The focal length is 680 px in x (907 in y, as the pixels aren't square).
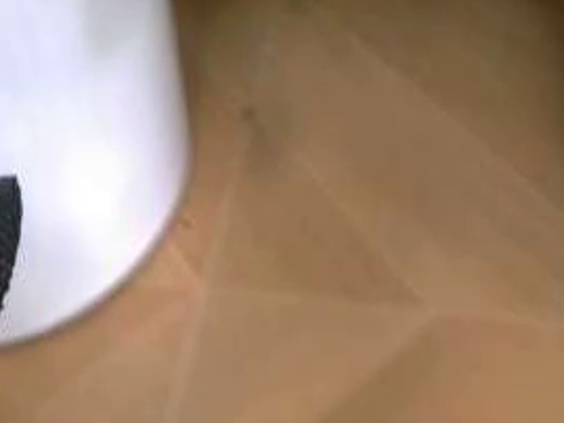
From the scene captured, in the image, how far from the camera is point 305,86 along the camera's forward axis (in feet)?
2.519

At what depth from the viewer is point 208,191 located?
69.4 cm

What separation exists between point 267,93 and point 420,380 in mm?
327

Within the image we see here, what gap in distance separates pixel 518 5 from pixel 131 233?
50.0 centimetres

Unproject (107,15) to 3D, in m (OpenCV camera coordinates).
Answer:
(-0.138, -0.116, 0.518)

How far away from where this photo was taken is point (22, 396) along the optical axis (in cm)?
57.9

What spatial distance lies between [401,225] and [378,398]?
146mm

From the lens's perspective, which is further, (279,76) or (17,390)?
(279,76)

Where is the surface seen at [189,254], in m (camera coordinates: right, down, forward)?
(-0.091, 0.030, 0.651)

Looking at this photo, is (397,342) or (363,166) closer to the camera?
(397,342)

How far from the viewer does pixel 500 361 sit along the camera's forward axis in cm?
55.3

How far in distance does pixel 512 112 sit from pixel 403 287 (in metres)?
0.213

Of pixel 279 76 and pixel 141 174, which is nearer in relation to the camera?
pixel 141 174

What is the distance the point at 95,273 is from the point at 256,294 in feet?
0.486

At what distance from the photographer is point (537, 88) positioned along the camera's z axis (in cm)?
72.4

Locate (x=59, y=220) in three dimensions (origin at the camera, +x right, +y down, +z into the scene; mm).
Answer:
(-188, 6, 557)

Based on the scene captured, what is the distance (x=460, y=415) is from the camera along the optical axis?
53.1cm

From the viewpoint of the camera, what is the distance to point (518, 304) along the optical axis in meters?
0.581

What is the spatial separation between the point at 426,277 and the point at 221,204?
210mm

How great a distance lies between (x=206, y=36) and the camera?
845mm

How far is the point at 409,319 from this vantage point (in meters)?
0.583
